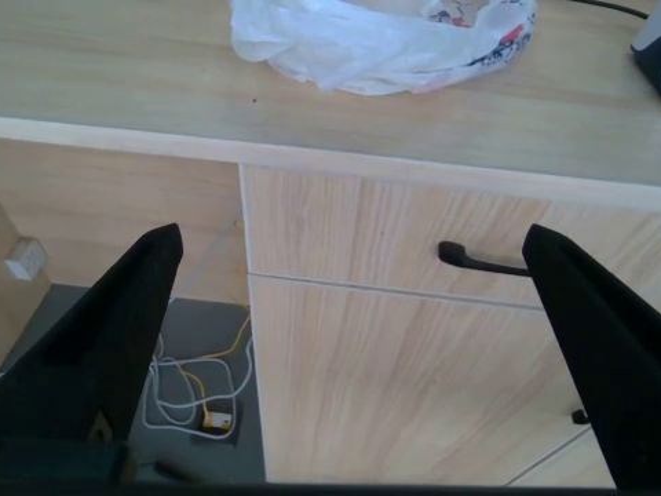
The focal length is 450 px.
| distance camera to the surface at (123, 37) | 41.5 cm |
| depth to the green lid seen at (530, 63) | not in the image |
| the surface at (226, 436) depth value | 111.8 cm |
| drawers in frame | yes |
